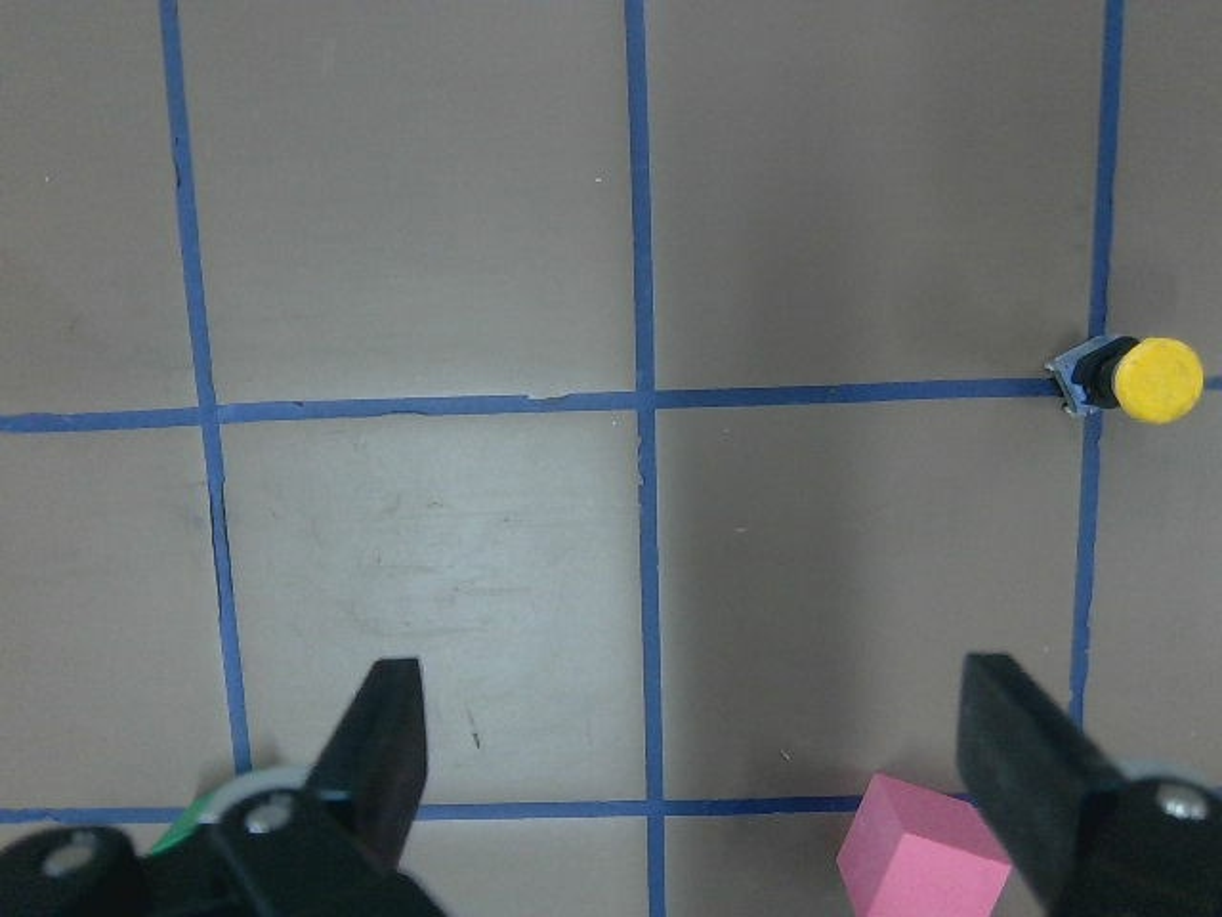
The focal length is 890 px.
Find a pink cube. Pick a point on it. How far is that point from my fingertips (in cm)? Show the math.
Where the fingertips would meet: pixel (690, 672), depth ≈ 15.9 cm
Pink cube: pixel (923, 854), depth ≈ 45.6 cm
Ahead = object depth - fingertip depth = 45.6 - 15.9 = 29.7 cm
Right of the fingertips ≈ 14.0 cm
Down from the fingertips ≈ 16.5 cm
Distance = sqrt(ahead^2 + right^2 + down^2) = sqrt(29.7^2 + 14.0^2 + 16.5^2) = 36.7 cm
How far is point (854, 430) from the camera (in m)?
0.483
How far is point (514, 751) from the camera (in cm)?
51.6
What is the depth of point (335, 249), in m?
0.474
